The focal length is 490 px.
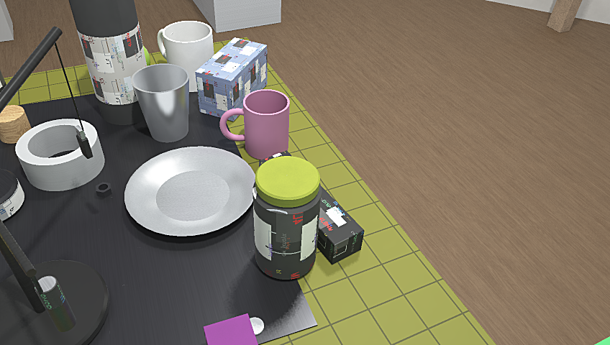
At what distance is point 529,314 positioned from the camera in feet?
4.794

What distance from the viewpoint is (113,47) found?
71.4 centimetres

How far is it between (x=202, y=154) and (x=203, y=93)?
0.130 m

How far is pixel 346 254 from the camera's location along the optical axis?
0.614 m

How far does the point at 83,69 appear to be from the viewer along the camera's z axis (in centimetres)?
93.3

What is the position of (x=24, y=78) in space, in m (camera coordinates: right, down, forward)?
(-0.248, -0.083, 0.431)

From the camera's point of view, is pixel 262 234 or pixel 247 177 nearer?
pixel 262 234

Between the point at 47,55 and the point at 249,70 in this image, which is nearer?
the point at 249,70

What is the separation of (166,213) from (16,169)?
249mm

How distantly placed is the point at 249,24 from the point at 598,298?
216.7 centimetres

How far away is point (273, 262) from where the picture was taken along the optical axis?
1.849 feet

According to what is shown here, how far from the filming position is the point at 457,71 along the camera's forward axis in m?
2.538

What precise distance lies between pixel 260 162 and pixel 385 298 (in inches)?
10.02

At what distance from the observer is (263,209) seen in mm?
514

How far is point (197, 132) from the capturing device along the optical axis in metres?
0.797

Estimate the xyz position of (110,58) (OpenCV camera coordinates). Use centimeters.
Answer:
(-28.9, -16.9, 72.4)

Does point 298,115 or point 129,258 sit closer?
point 129,258
